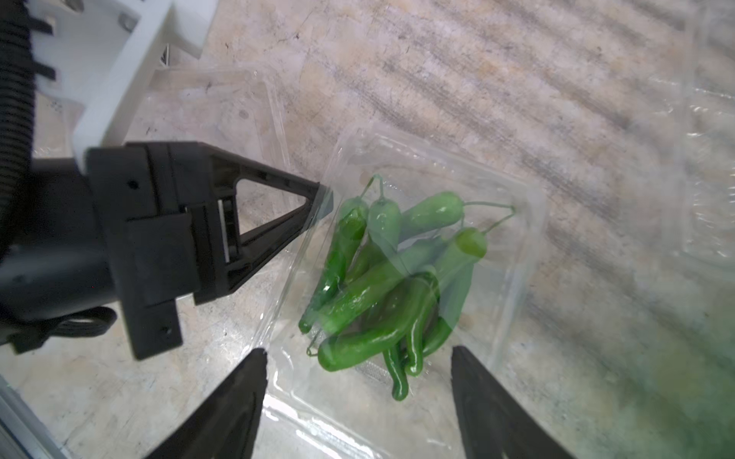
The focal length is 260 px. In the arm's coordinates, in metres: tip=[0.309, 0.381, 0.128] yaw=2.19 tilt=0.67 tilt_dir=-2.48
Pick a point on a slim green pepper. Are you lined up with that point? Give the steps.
Slim green pepper: pixel (371, 287)
Spot straight below the gripper: (363, 332)
Gap right in the image ≈ 0.004 m
Gap up in the image ≈ 0.025 m
Image right, in the arm's axes = (cos(yaw), sin(yaw)) = (cos(2.19), sin(2.19)) = (-0.580, 0.814)
Image up, in the arm's axes = (-sin(yaw), cos(yaw)) = (-0.814, -0.580)
Move = gap right × image right + gap up × image up = 0.004 × (-0.580, 0.814) + 0.025 × (-0.814, -0.580) = (-0.023, -0.011) m
Goal = tip + move = (0.309, 0.381) + (-0.023, -0.011) = (0.286, 0.370) m
Length of the move = √((-0.023)² + (-0.011)²) = 0.025 m
Lined up (within 0.02 m)? 0.025 ≥ 0.02, so no
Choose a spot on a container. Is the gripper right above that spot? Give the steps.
Container: pixel (338, 410)
Spot straight below the gripper: (363, 332)
Gap right in the image ≈ -0.020 m
Gap up in the image ≈ -0.063 m
Image right, in the arm's axes = (cos(yaw), sin(yaw)) = (cos(2.19), sin(2.19)) = (-0.580, 0.814)
Image up, in the arm's axes = (-sin(yaw), cos(yaw)) = (-0.814, -0.580)
Move = gap right × image right + gap up × image up = -0.020 × (-0.580, 0.814) + (-0.063) × (-0.814, -0.580) = (0.063, 0.020) m
Goal = tip + move = (0.309, 0.381) + (0.063, 0.020) = (0.372, 0.401) m
Length of the move = √(0.063² + 0.020²) = 0.066 m
Lined up (within 0.02 m)? 0.066 ≥ 0.02, so no
